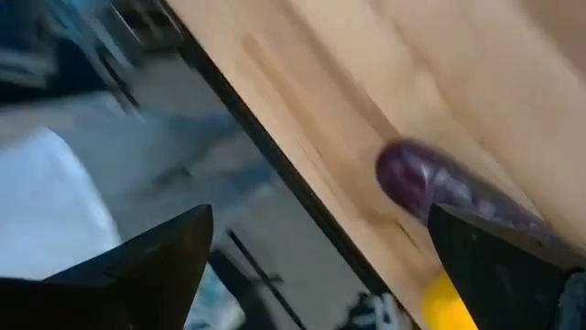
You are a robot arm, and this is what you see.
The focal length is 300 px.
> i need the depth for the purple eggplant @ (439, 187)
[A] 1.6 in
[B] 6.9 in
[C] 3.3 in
B
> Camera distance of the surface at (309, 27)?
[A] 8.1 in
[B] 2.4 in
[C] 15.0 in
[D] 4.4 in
A
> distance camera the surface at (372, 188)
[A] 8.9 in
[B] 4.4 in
A
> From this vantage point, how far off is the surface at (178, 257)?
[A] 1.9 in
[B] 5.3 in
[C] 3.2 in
C
